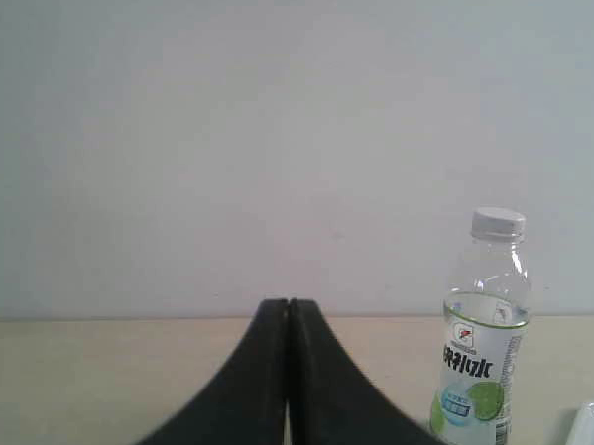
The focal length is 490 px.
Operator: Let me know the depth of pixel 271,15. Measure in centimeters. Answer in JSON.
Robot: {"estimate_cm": 54.6}
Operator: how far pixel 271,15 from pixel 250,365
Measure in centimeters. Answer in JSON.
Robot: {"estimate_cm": 53.2}
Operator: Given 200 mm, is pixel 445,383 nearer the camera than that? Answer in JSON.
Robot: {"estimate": false}
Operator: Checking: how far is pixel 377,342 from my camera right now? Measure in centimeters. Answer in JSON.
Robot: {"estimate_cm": 65.7}
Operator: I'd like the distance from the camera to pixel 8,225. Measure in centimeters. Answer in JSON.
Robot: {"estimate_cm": 61.7}
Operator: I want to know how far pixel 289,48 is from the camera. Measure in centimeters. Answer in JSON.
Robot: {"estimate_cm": 56.3}
